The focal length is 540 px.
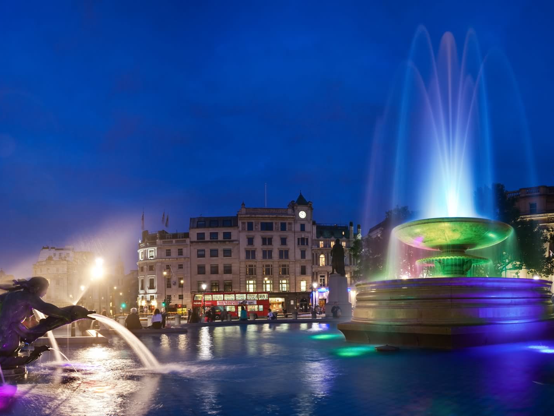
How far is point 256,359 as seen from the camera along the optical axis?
453 inches

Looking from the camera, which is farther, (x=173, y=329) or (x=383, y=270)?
(x=383, y=270)

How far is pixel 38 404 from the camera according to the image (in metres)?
6.92

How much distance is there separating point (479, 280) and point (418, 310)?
5.13ft

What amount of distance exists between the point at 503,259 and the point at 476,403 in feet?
128

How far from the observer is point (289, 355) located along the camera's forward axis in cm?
1209

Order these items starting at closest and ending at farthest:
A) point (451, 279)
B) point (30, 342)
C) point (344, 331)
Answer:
point (30, 342), point (451, 279), point (344, 331)

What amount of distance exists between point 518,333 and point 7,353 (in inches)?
433

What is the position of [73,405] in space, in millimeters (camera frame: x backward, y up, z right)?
(-6920, -2511, -2594)

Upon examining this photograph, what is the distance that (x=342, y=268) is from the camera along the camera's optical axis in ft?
110

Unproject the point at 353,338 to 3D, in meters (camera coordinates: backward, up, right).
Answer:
(-14.91, -3.58, 2.09)

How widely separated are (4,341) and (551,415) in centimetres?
831

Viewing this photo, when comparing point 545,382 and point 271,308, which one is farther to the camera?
point 271,308

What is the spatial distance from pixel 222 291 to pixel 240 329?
2453cm

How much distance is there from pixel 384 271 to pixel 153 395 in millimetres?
43629

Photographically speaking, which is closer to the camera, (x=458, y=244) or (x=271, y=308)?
(x=458, y=244)

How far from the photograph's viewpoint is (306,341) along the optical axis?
1603 centimetres

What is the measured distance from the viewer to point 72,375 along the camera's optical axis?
9646 mm

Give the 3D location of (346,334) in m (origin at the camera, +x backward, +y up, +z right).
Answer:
(-15.13, -3.52, 1.95)

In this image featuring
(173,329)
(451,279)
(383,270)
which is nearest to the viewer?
(451,279)

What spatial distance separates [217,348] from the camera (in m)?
14.6

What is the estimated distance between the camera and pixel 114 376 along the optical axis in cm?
944

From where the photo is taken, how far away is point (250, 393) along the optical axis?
7.44m
